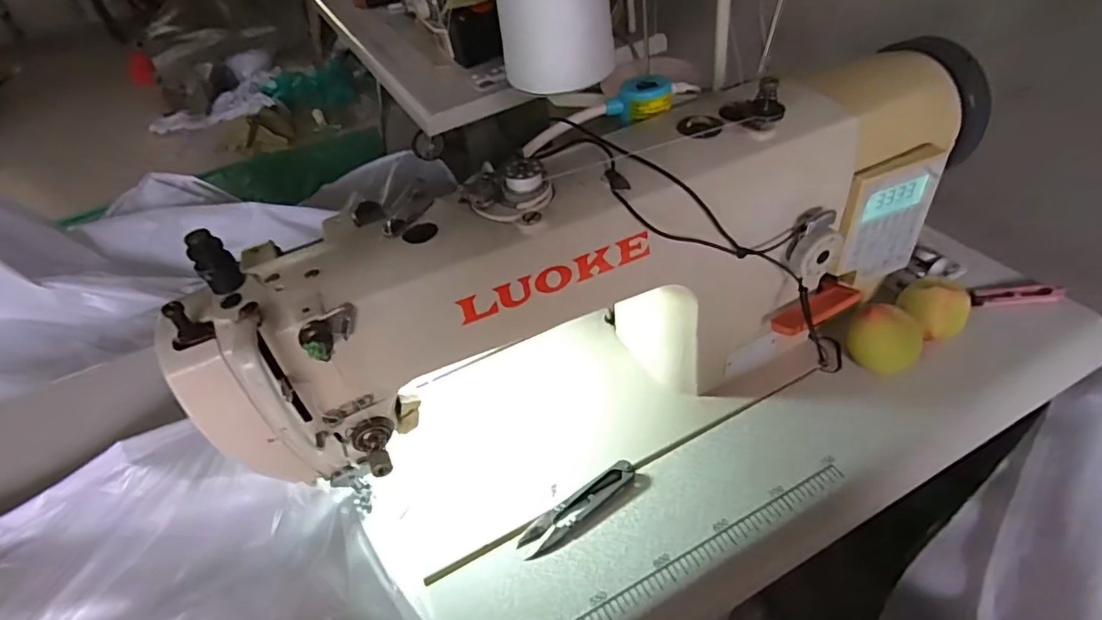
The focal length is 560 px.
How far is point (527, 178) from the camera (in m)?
0.332
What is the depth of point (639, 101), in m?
0.413
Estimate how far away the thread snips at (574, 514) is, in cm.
42.1
